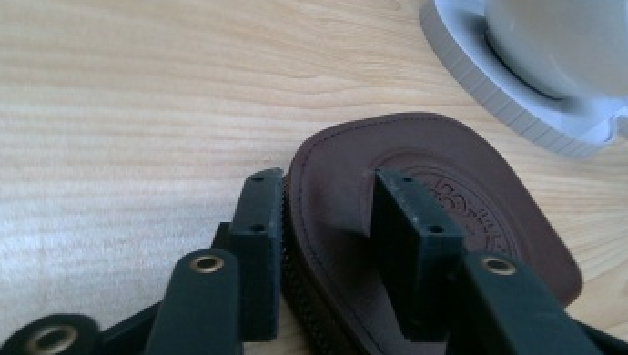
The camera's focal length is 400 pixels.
Q1. Which has more distance from the camera: the spot at pixel (86,81) or the spot at pixel (463,95)?
A1. spot at pixel (463,95)

Q2. I wonder if the spot at pixel (363,46) is further away from the camera than the spot at pixel (483,141).
A2. Yes.

Q3. What's the range from the camera to the spot at pixel (303,343), in inches? Leave out the unit.
A3. 4.3

Q4. If I'm looking through this camera, how far away is the spot at pixel (470,192), in inches? Leave out the unit.
A4. 5.5

Q5. I want to know how far the spot at pixel (131,212) is from the camera. [inches] Leave out the unit.
A5. 4.3

Q6. Please give distance of the spot at pixel (303,343) from the spot at pixel (86,81). [inches] Leave out the unit.
A6. 4.2

